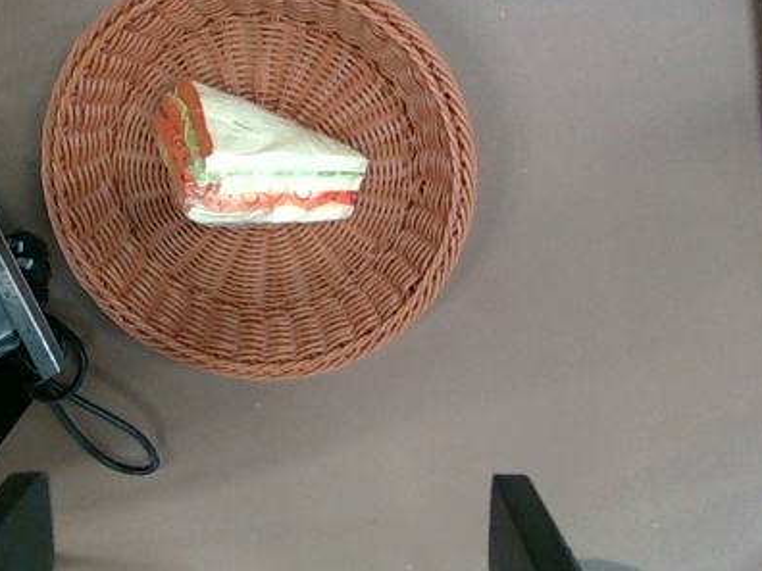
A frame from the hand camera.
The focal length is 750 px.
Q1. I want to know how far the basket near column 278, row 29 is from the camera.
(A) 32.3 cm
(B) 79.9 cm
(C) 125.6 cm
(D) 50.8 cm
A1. D

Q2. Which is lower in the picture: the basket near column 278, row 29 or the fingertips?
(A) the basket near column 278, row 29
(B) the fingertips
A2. B

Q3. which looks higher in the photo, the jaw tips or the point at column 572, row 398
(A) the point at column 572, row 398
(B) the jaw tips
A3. A

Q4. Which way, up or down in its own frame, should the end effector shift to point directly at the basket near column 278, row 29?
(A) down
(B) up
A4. B

